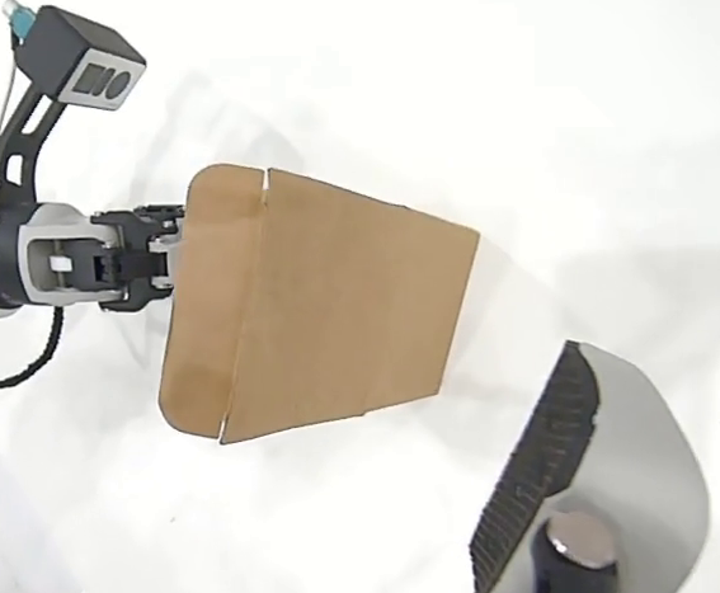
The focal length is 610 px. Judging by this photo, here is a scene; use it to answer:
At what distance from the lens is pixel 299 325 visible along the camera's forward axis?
7.28 inches

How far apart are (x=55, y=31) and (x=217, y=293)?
0.630 feet

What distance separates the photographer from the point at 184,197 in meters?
0.398

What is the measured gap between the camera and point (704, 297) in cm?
25.3

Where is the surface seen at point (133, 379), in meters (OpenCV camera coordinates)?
(-0.166, 0.060, 0.418)

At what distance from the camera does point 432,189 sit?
1.022ft

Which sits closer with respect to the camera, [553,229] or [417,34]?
[553,229]

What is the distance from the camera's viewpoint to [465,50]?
0.305m

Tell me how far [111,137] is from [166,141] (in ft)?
0.200

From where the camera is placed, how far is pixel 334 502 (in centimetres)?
33.2

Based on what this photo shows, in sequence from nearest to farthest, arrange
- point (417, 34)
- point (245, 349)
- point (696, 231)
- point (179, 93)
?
point (245, 349)
point (696, 231)
point (417, 34)
point (179, 93)

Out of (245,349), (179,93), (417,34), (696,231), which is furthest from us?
(179,93)

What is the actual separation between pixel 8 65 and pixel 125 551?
421mm

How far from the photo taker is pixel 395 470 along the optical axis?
315 mm

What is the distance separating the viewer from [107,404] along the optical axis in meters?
0.431

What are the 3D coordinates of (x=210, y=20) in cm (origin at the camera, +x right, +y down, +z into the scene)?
(-9.6, -17.1, 38.9)

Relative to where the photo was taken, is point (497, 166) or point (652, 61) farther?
point (497, 166)

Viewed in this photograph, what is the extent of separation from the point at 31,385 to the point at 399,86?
0.382 m

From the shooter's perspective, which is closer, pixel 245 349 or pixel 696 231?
pixel 245 349

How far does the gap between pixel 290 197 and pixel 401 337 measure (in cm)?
10.0

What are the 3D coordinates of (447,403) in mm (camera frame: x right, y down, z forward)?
(40, 53, 303)

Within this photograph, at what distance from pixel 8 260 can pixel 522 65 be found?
10.23 inches

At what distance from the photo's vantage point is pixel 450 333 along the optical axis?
0.971ft
